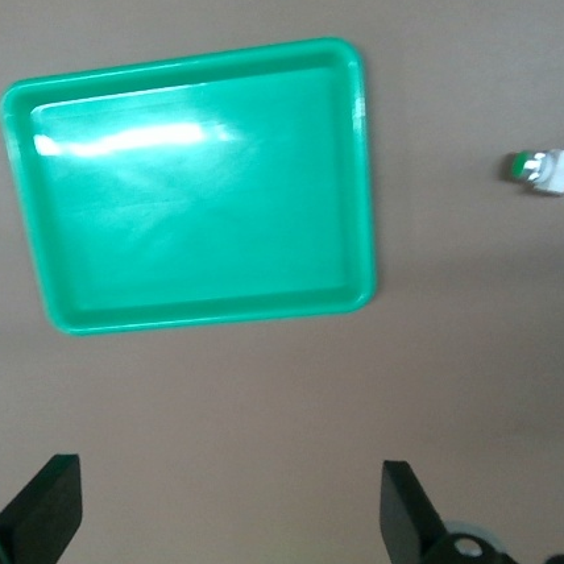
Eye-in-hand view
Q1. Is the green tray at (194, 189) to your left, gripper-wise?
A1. yes

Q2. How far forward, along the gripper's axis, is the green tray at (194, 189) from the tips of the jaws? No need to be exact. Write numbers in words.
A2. thirty-six centimetres

